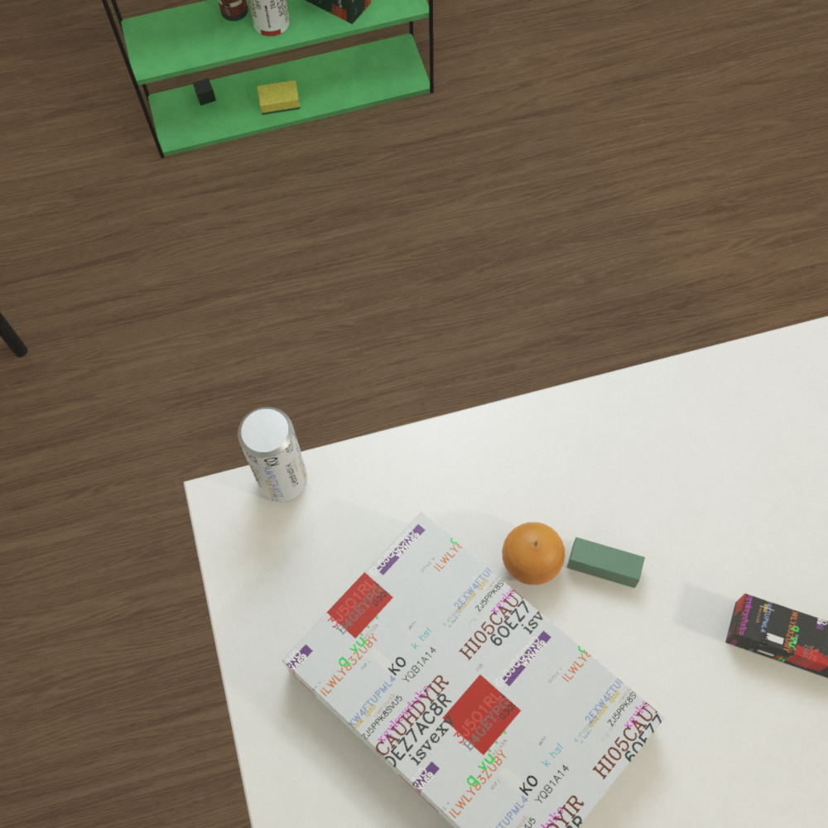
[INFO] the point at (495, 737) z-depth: 1003 mm
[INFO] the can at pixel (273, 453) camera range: 1039 mm
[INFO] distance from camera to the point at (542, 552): 1071 mm
